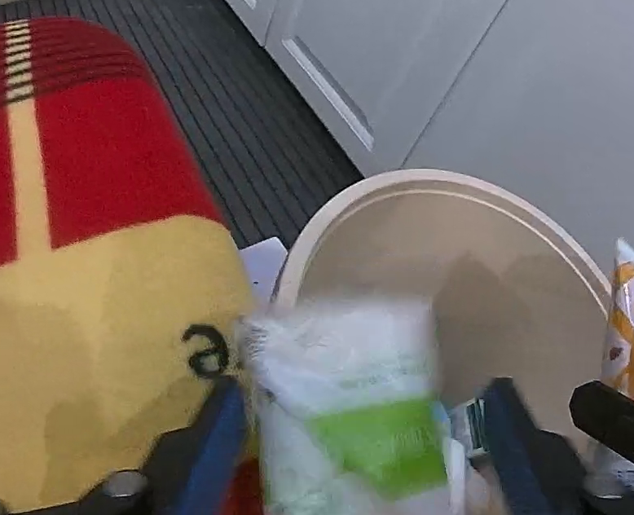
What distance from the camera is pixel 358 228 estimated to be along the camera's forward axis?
31.1cm

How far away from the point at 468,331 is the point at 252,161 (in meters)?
0.57

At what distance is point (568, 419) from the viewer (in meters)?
0.34

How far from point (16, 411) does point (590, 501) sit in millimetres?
138

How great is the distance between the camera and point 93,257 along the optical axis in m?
0.15

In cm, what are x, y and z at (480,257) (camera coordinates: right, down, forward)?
(12.3, 0.0, 36.7)

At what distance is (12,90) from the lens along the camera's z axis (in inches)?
6.92

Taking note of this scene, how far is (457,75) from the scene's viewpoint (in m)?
0.63

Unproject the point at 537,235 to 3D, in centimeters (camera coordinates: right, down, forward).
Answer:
(15.9, -1.7, 34.0)

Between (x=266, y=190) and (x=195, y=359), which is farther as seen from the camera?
(x=266, y=190)

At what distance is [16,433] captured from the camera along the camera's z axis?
11.3cm

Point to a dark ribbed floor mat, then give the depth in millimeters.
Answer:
[207, 63], 999 millimeters

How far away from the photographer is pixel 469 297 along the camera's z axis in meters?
0.40

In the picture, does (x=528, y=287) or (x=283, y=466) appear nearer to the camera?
(x=283, y=466)

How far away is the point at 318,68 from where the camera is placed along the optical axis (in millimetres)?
884

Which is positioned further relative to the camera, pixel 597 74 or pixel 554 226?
pixel 597 74

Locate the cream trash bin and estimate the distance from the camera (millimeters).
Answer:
[533,258], 350 millimeters

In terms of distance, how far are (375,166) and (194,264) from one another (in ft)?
2.33

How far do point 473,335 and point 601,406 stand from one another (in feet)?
0.89
